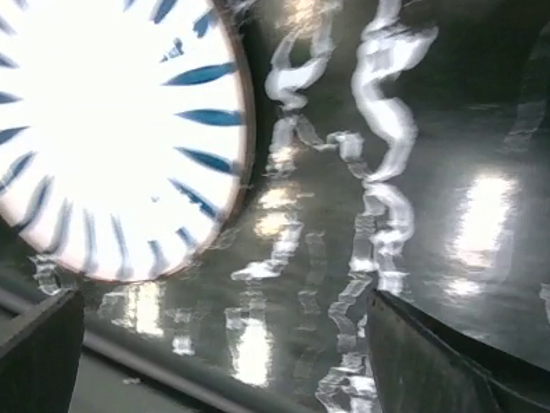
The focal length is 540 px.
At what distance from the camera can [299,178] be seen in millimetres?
261

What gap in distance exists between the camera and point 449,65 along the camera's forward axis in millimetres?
218

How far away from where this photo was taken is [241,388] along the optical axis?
325mm

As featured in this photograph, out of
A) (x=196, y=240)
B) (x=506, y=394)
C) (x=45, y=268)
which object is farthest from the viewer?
(x=45, y=268)

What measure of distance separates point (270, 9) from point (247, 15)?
12mm

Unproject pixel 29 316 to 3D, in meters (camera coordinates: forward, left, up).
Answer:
(0.117, 0.055, -0.025)

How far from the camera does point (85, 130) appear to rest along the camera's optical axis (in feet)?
1.00

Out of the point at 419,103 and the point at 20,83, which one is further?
the point at 20,83

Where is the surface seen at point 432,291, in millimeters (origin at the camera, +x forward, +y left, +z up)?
(252, -71, -39)

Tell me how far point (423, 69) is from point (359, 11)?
0.114 feet

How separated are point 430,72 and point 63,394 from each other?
17.8cm

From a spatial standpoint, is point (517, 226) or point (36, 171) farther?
point (36, 171)

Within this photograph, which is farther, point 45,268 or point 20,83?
point 45,268

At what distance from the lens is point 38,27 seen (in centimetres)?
29.5

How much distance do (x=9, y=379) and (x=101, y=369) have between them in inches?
12.03

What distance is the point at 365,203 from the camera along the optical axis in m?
0.25

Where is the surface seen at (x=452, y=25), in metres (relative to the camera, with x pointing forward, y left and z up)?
(0.213, -0.066, 0.068)

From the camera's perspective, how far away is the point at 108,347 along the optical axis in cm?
36.7

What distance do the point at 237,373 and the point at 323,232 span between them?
114mm

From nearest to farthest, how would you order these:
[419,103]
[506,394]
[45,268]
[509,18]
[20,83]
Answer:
1. [506,394]
2. [509,18]
3. [419,103]
4. [20,83]
5. [45,268]

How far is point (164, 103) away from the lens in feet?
0.89

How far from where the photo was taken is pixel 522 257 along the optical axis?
0.758 feet

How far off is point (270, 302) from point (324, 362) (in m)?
0.04
